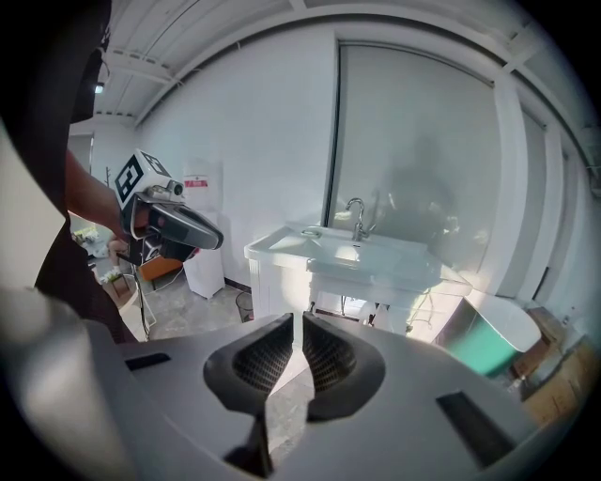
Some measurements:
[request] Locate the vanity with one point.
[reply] (362, 259)
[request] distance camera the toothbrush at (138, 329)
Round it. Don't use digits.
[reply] Can't see any toothbrush.
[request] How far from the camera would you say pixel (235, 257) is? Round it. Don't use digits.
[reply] One hundred thirty-two centimetres.
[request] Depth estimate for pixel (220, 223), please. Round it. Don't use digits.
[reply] One hundred twenty-seven centimetres.
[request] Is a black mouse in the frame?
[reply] No.
